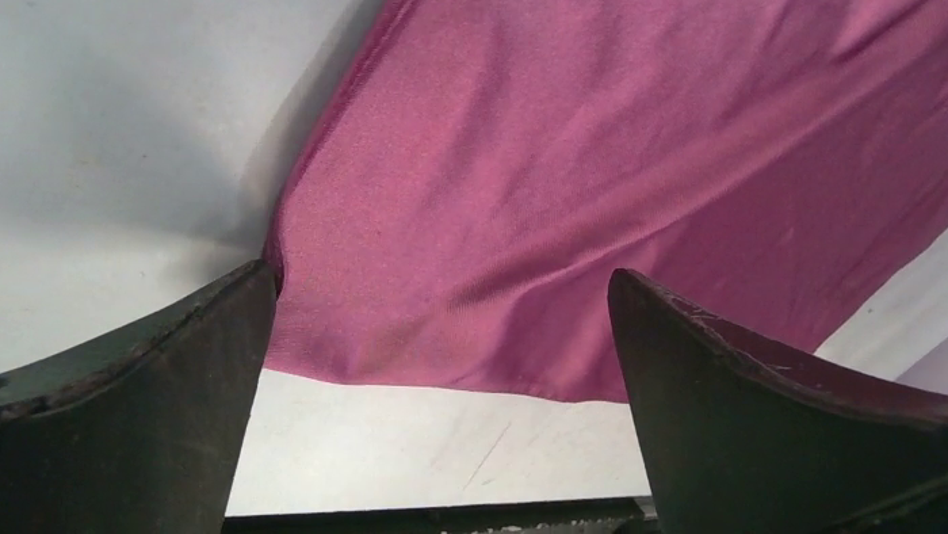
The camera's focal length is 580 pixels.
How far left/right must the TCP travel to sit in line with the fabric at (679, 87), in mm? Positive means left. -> -80
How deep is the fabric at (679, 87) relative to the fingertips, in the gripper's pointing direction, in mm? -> 73
